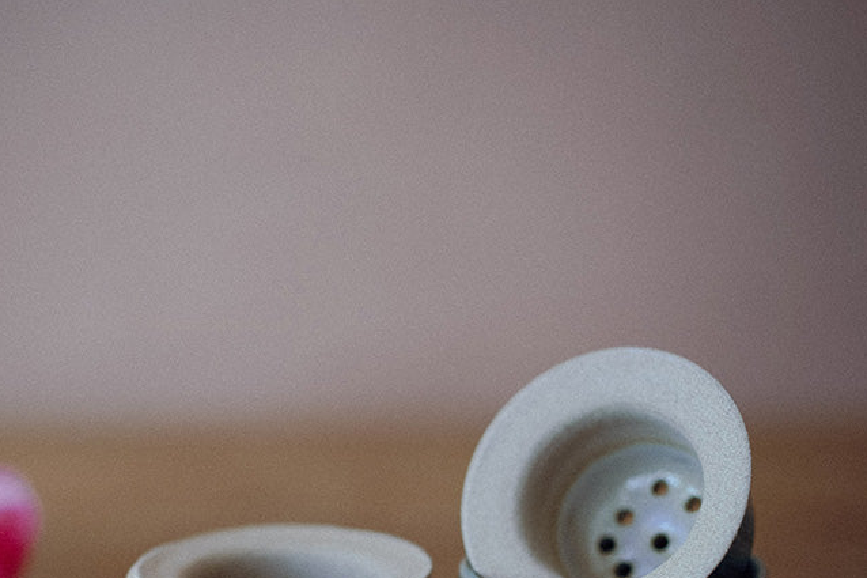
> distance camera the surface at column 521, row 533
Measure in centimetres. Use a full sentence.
Measured from the camera, the surface at column 521, row 533 is 47 cm away.
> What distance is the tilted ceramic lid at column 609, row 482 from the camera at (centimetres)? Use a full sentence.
The tilted ceramic lid at column 609, row 482 has a depth from the camera of 48 cm.
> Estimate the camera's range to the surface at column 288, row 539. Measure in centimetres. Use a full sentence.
The surface at column 288, row 539 is at a depth of 50 cm.
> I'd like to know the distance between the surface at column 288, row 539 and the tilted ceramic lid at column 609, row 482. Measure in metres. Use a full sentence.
The actual distance between the surface at column 288, row 539 and the tilted ceramic lid at column 609, row 482 is close to 0.09 m.
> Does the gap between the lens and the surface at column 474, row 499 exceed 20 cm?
Yep
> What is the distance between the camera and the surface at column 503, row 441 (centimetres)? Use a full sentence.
The surface at column 503, row 441 sits 48 cm from the camera.
